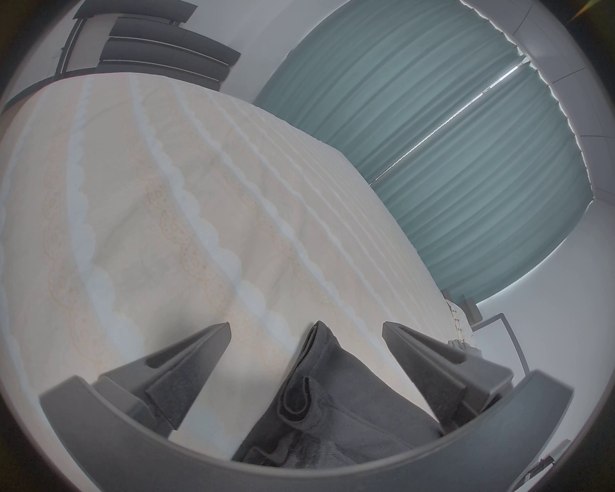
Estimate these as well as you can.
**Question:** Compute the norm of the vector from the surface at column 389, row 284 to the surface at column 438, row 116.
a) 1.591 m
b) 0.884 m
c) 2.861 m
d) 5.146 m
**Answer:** a) 1.591 m

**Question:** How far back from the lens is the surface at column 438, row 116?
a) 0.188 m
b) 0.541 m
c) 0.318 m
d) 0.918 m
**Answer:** d) 0.918 m

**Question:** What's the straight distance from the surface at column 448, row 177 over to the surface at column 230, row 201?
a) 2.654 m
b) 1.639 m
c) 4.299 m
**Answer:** b) 1.639 m

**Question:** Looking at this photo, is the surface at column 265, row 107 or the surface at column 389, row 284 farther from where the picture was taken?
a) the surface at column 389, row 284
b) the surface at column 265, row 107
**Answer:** b) the surface at column 265, row 107

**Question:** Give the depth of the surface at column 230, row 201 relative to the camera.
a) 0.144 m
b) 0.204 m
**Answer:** a) 0.144 m

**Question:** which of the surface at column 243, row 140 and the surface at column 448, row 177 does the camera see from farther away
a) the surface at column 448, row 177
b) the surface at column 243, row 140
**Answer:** a) the surface at column 448, row 177

